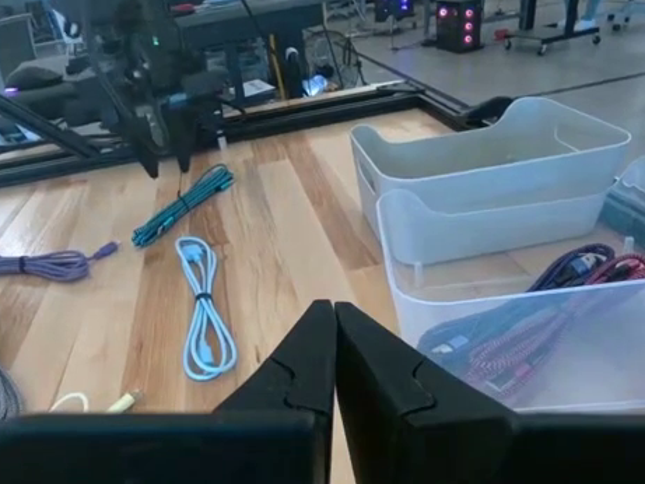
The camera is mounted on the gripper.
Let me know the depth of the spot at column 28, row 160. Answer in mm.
665 millimeters

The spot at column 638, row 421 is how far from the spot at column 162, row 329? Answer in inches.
13.4 inches

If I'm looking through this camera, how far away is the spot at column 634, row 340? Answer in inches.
8.4 inches

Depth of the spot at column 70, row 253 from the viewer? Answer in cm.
42.3 centimeters

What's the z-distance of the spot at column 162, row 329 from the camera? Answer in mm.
341 millimeters

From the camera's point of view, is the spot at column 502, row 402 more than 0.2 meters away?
Yes

